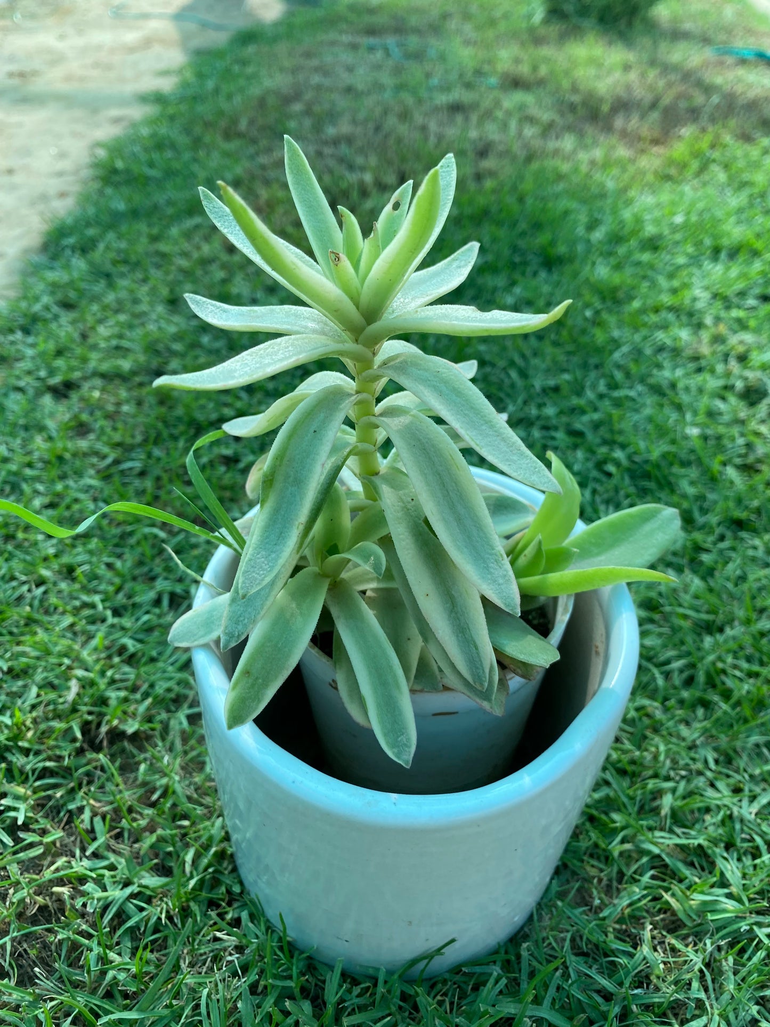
The glossy pot rim near [457, 800] and the rosette of leaves near [402, 502] are 94 millimeters apart.
The z-distance from the camera to the light blue ceramic pot near [419, 842] is 329 millimeters.
A straight line from the fleshy green leaf near [264, 362] to the surface at [622, 830] would be 260 millimeters long.
The z-distance from the camera to the rosette of leaves near [402, 502] is 352 millimeters.
The glossy pot rim near [457, 800] is at a depth of 329 millimeters.
From where the picture was taken, the inner white plastic pot near [438, 714] is about 365 millimeters away.
